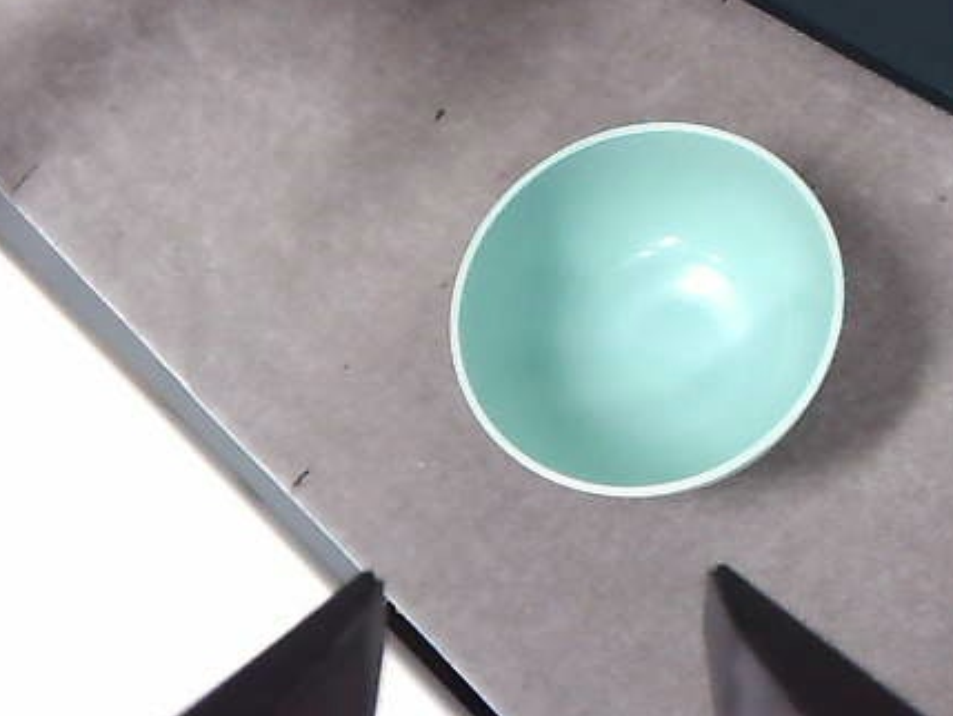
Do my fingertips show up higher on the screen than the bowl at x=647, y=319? no
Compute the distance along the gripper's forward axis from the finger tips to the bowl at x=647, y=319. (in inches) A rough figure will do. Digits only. 9
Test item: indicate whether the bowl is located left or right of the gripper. right
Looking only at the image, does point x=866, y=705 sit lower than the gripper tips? yes
